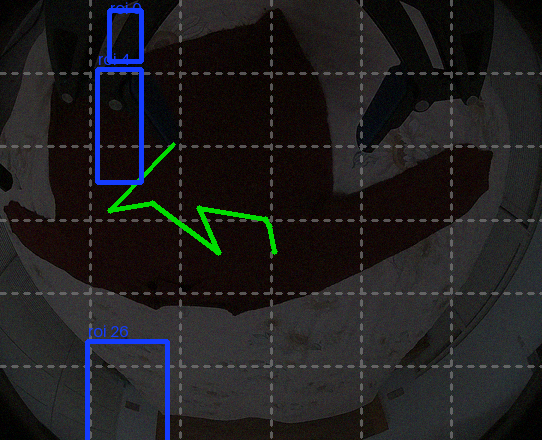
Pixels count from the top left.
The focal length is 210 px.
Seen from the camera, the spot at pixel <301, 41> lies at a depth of 179 mm.
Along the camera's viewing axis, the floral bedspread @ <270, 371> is 548 mm out.
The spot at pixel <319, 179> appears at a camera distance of 257 mm.
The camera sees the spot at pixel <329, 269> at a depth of 322 mm.
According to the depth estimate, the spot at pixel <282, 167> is 247 mm from the camera.
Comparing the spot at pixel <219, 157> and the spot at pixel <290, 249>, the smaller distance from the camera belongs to the spot at pixel <219, 157>.
